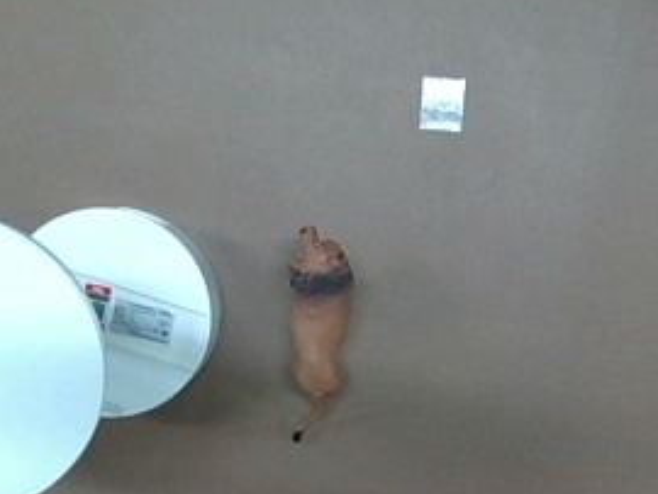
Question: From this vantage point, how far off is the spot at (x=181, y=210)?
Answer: 55.7 centimetres

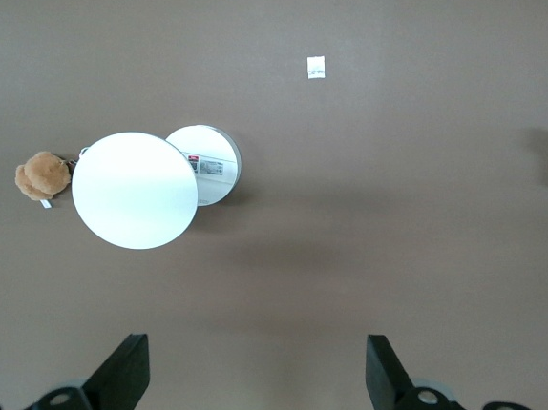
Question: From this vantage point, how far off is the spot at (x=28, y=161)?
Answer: 55.3 centimetres

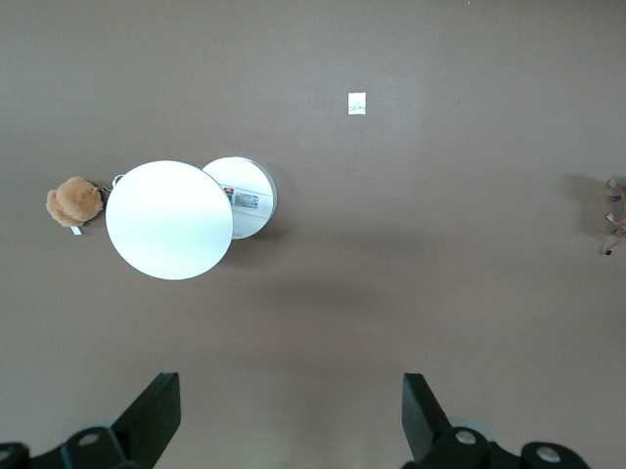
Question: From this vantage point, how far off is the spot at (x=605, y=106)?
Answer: 52.2 centimetres

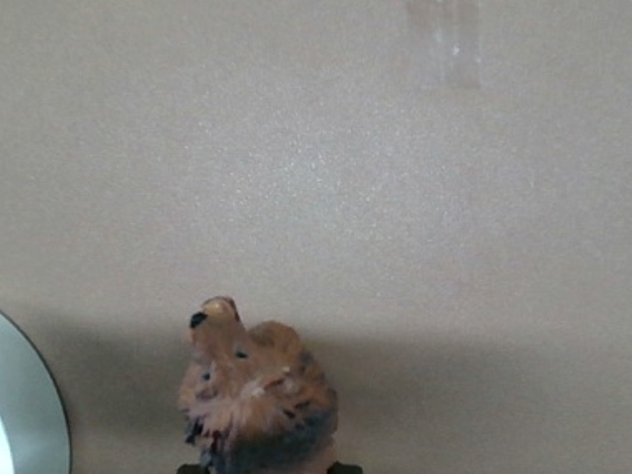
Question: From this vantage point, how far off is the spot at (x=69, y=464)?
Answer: 19.7 centimetres

